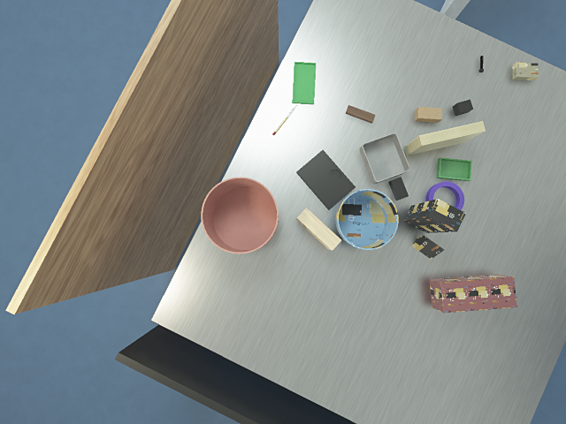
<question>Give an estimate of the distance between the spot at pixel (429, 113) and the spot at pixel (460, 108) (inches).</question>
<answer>3.6</answer>
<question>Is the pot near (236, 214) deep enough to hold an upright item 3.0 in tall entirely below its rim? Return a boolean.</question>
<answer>true</answer>
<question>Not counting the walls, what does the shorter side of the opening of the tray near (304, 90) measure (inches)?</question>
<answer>2.4</answer>
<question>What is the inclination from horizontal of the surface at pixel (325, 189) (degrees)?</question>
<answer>0</answer>
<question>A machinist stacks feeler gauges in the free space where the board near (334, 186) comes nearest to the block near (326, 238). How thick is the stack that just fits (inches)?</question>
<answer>1.8</answer>
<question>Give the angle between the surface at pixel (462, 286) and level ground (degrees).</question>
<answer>0</answer>
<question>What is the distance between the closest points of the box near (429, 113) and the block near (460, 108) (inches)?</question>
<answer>1.7</answer>
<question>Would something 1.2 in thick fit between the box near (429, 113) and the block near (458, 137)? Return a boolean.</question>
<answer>true</answer>
